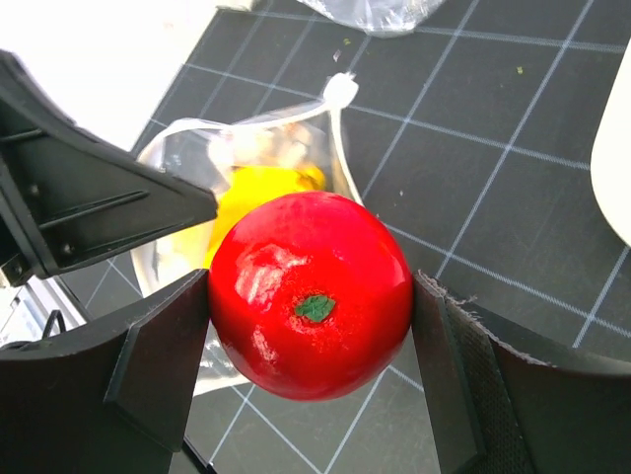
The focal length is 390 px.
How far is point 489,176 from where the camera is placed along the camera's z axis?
335 mm

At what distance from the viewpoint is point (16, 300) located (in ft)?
2.11

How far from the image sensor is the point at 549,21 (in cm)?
35.4

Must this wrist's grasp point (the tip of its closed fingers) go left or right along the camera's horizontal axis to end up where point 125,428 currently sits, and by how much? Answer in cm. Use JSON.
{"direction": "left", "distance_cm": 3.7}

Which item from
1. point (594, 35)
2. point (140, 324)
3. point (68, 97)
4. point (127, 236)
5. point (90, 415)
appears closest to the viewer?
point (90, 415)

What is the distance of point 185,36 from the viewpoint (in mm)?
643

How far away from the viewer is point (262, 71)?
20.87 inches

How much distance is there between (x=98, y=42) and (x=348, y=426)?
632 millimetres

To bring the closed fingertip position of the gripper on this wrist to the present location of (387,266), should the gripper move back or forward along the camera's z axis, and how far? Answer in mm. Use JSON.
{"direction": "back", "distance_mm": 26}

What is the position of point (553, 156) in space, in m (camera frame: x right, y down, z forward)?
(0.195, -0.066, 0.315)

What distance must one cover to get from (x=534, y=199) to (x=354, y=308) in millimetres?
261

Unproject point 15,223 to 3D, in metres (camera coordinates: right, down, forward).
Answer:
(-0.129, -0.005, 0.163)

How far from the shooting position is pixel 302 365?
115 millimetres

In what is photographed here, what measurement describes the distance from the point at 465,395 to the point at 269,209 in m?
0.08

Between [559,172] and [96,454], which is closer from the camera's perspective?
[96,454]

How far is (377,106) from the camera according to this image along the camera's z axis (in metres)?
0.42

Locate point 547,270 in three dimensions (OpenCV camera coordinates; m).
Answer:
(0.175, 0.025, 0.291)

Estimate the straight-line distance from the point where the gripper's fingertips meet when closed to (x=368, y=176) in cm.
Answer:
26.3

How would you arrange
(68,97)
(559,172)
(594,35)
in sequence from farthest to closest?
(68,97) → (594,35) → (559,172)

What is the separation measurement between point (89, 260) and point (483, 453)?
181 millimetres

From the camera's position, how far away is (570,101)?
0.32 m

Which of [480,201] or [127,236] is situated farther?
[480,201]

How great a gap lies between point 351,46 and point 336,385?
443 mm

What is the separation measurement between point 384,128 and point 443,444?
0.34 meters

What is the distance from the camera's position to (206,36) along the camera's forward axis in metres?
0.63

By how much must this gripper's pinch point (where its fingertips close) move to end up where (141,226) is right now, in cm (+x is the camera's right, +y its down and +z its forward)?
(-8.7, -2.3, 4.7)

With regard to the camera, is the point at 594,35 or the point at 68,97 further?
the point at 68,97
